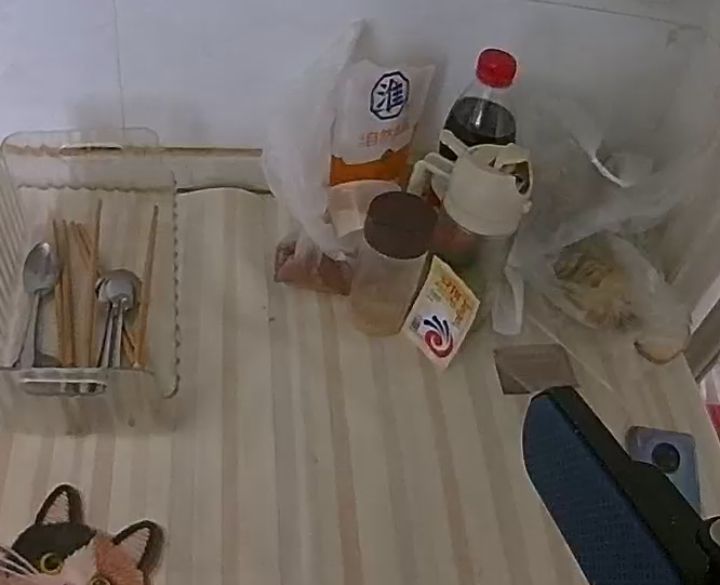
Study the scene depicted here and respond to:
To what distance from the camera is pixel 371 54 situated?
57.8 cm

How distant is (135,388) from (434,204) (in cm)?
27.2

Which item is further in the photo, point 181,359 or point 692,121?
point 692,121

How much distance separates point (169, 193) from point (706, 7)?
589 millimetres

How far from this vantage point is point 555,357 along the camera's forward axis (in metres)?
0.603

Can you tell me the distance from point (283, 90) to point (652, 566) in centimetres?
57.9

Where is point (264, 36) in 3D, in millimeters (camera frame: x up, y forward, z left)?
(222, 549, 80)

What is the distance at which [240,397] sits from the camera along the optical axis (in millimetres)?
522

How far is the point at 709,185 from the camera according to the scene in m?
0.618

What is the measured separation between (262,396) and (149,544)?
0.151 metres

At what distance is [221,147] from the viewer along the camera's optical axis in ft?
2.092

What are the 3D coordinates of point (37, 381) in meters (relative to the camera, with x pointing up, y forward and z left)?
(-0.063, 0.397, 0.206)

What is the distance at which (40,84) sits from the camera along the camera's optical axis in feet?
1.787

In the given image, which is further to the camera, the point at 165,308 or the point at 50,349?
the point at 165,308

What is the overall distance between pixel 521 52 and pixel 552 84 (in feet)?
0.182

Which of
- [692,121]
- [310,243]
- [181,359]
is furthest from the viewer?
[692,121]

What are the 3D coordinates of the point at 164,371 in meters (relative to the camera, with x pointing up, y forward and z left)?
(-0.065, 0.518, 0.154)

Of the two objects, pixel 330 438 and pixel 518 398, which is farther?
pixel 518 398

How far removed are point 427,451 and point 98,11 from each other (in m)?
0.456

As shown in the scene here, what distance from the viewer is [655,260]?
714mm

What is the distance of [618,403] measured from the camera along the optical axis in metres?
0.581

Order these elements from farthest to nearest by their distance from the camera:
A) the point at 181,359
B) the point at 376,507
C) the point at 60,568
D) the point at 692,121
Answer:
the point at 692,121
the point at 181,359
the point at 376,507
the point at 60,568

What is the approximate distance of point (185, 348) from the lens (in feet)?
1.770
